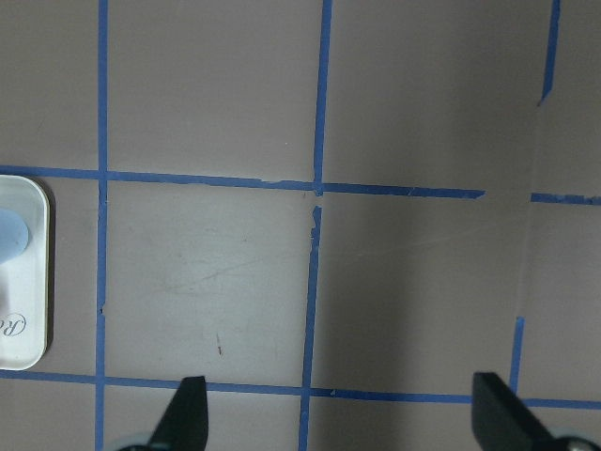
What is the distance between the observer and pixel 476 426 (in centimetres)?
14.2

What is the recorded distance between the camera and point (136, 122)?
47.9 centimetres

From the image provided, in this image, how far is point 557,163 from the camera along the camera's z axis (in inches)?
18.95

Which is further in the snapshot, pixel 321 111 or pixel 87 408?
pixel 87 408

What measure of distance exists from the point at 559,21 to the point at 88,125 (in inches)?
20.59

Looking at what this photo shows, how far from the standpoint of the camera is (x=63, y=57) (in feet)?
1.551

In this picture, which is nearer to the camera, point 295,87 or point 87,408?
point 295,87

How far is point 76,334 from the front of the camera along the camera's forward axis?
1.657 feet

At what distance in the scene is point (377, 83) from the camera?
0.473 m

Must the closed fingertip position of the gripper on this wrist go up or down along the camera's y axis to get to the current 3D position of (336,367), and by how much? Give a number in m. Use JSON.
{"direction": "down", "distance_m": 0.106}

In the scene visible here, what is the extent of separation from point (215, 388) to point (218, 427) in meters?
0.048

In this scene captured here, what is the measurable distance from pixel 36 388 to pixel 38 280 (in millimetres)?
131

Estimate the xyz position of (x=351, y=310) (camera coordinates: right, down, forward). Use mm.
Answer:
(56, 95, 500)

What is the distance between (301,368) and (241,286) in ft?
0.393

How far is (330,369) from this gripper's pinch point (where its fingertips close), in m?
0.364

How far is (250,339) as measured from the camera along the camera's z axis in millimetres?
504

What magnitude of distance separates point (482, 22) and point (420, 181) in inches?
7.13

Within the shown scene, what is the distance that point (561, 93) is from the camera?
473mm

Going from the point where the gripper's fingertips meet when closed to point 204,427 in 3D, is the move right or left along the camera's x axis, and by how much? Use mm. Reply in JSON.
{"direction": "left", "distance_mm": 45}

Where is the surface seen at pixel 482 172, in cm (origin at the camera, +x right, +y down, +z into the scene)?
(19.8, -6.1, 48.3)

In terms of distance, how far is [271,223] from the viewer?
49.0 cm

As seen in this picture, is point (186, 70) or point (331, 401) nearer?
point (186, 70)

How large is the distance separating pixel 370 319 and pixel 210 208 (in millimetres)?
222

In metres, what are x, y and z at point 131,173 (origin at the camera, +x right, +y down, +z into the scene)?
(-0.191, -0.060, 0.485)

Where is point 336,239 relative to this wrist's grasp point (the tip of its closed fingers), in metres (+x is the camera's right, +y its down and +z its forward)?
(0.025, -0.044, 0.331)
